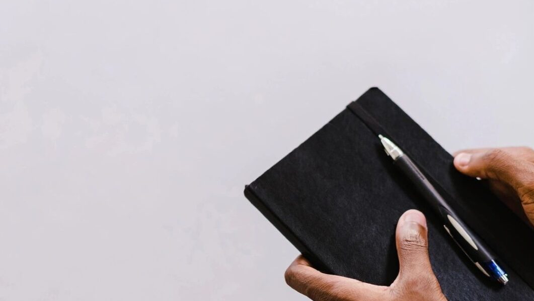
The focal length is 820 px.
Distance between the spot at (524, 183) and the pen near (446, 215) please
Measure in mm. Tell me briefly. Roughly 59 mm in a straight line.
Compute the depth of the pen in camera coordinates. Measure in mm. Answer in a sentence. The camera is 573 mm from the pen.
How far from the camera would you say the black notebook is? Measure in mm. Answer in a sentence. That's 576 mm.
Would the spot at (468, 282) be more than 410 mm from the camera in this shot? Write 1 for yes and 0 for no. 1
